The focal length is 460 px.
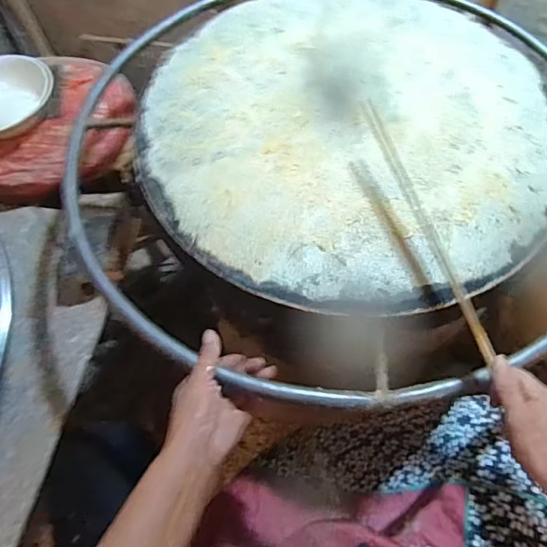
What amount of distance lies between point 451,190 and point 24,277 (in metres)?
0.679

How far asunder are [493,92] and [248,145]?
0.398 meters

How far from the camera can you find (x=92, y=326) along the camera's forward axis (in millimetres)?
781

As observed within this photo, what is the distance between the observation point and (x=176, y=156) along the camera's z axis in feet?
2.095

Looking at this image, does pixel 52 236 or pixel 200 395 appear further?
pixel 52 236

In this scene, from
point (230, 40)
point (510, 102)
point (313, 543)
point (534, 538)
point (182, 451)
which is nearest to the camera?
point (182, 451)

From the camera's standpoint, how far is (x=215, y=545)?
24.72 inches

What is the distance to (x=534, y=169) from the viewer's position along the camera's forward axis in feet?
1.923

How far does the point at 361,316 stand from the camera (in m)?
0.539

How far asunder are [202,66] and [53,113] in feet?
1.135

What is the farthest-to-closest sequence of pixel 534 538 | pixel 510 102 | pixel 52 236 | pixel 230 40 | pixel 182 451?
pixel 52 236 > pixel 230 40 > pixel 510 102 > pixel 534 538 > pixel 182 451

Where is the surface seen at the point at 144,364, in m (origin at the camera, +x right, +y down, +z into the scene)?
(-0.340, 0.229, 1.419)

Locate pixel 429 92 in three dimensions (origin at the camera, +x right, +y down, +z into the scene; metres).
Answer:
(0.246, -0.286, 0.656)

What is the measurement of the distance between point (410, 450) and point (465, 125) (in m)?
0.460

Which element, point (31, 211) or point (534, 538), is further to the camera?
point (31, 211)

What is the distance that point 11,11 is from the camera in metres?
1.128

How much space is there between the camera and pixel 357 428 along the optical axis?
72.9cm

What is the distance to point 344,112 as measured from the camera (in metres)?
0.643

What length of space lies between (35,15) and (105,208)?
68.5 centimetres

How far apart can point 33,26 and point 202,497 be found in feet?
3.993

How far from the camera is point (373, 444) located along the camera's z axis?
698mm

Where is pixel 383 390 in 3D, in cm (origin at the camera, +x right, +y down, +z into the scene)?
(12.3, 12.1, 51.7)

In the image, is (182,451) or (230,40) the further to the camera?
(230,40)
